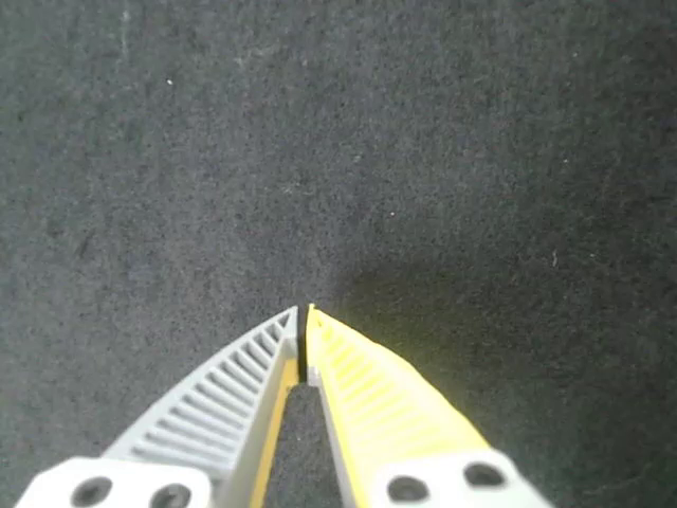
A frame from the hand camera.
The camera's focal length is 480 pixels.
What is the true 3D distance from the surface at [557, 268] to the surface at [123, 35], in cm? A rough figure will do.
Roughly 14 centimetres
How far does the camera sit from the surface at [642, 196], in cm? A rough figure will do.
Roughly 13 centimetres
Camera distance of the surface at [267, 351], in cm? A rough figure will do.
Roughly 11 centimetres
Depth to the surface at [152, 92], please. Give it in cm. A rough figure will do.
Roughly 14 centimetres
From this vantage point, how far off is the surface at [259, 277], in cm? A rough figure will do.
Roughly 14 centimetres
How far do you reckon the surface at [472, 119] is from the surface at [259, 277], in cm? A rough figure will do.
Roughly 7 centimetres
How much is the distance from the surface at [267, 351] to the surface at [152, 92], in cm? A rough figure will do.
Roughly 8 centimetres
